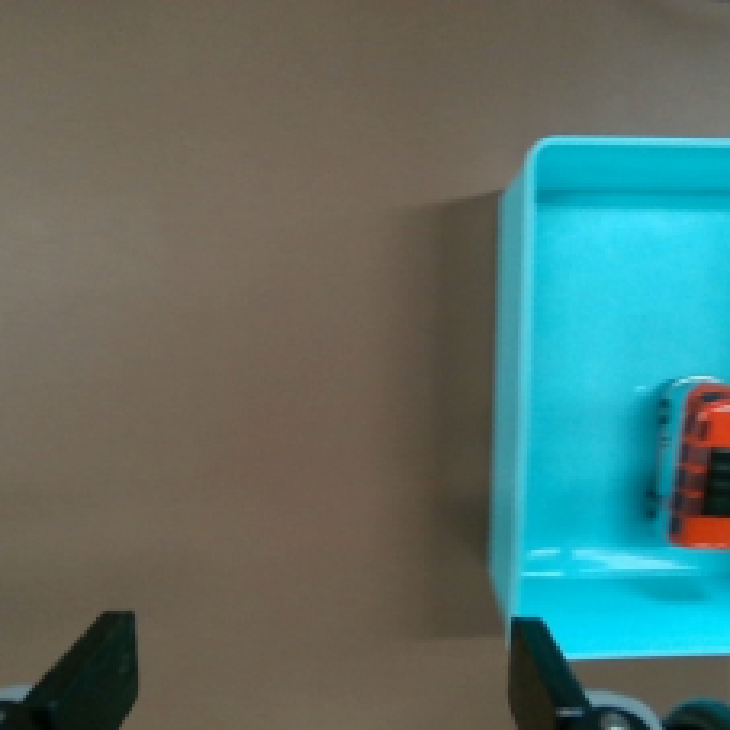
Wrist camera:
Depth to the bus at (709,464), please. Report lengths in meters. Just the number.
0.418
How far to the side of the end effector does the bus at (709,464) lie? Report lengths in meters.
0.237 right
